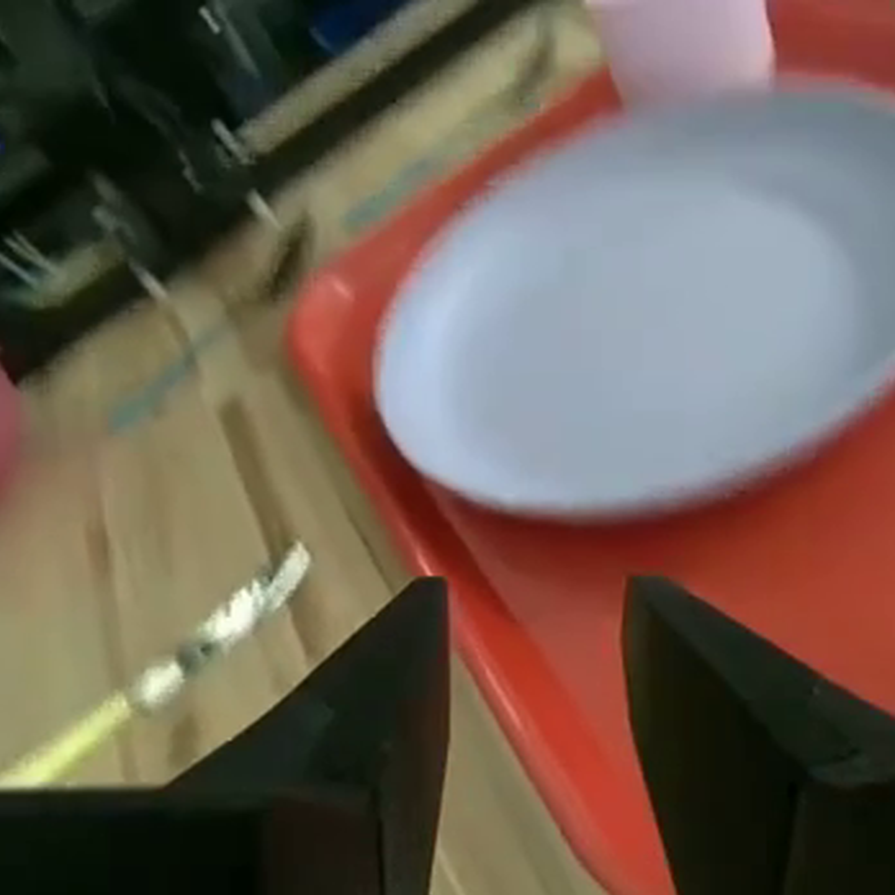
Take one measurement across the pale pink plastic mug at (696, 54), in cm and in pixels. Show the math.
Actual size ~ 8.7 cm
Endpoints: (605, 54), (772, 54)
Size in pixels = 772 - 605 = 167 px
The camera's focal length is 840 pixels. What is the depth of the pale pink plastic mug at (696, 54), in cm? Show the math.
Distance = focal length * actual size / size in pixels = 840 * 8.7 / 167 = 43.8 cm
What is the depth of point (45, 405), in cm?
64.6
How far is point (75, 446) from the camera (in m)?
0.58
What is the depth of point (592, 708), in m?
0.28
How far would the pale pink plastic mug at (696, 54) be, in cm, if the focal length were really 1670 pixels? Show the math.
Distance = focal length * actual size / size in pixels = 1670 * 8.7 / 167 = 87.0 cm
